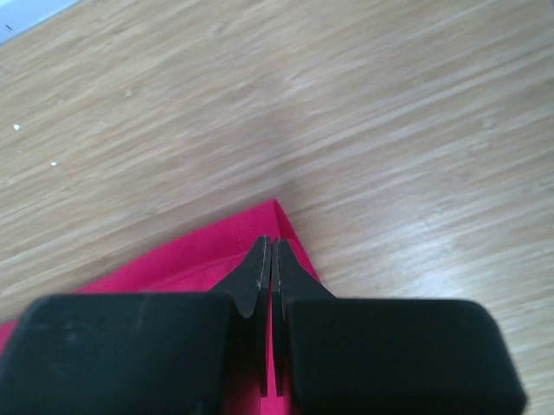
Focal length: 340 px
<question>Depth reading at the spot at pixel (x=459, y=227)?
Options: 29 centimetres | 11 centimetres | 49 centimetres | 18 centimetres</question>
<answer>18 centimetres</answer>
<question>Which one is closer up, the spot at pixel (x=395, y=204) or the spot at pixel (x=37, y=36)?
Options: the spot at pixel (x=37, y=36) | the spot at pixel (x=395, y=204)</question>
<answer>the spot at pixel (x=395, y=204)</answer>
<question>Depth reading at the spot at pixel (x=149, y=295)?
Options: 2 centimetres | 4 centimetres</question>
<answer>4 centimetres</answer>
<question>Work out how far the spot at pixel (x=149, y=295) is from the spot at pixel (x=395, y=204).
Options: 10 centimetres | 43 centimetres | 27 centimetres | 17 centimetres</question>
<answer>17 centimetres</answer>
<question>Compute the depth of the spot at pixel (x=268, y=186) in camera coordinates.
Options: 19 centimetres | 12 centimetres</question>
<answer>19 centimetres</answer>
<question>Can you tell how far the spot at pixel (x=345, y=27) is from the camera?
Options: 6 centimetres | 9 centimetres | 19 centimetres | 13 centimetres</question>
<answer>19 centimetres</answer>
